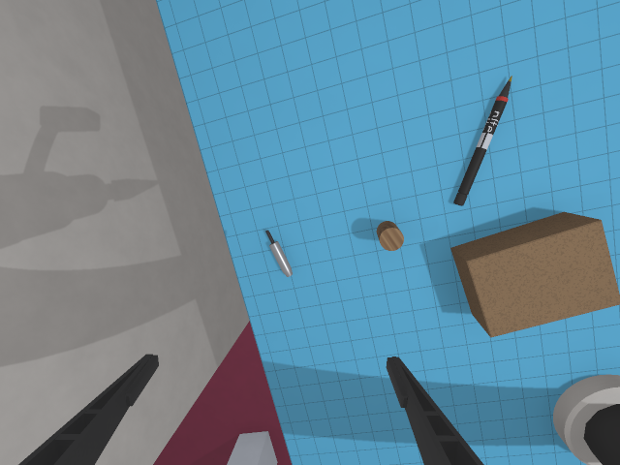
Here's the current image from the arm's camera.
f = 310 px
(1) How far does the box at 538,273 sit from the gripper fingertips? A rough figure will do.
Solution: about 9 inches
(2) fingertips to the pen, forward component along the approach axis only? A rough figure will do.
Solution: about 6 inches
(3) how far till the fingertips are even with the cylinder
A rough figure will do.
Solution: about 6 inches
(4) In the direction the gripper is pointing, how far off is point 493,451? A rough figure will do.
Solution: about 6 inches
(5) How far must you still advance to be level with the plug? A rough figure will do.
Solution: about 7 inches
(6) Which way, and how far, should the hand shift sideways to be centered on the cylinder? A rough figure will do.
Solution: 3 inches to the right
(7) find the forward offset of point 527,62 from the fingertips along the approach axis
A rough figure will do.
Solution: about 7 inches
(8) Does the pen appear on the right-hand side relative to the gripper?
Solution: yes
